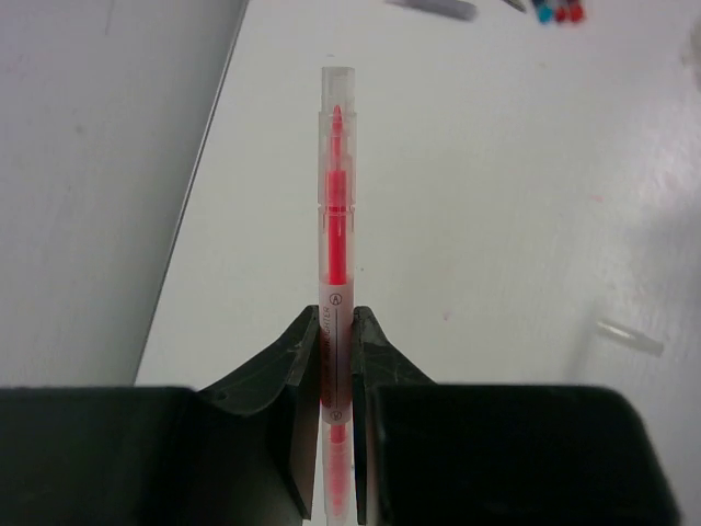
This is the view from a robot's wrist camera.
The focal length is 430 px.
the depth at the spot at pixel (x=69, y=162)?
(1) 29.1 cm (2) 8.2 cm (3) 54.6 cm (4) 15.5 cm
(3) 54.6 cm
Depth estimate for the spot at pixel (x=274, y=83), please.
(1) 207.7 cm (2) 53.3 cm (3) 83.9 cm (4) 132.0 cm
(2) 53.3 cm
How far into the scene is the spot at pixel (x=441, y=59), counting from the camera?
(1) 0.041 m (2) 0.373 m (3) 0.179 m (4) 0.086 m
(2) 0.373 m
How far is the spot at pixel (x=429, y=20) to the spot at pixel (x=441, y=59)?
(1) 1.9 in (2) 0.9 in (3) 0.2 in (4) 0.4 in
(1) 1.9 in
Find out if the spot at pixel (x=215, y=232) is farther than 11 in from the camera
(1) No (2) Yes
(2) Yes
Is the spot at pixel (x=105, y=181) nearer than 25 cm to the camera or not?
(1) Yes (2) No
(2) No
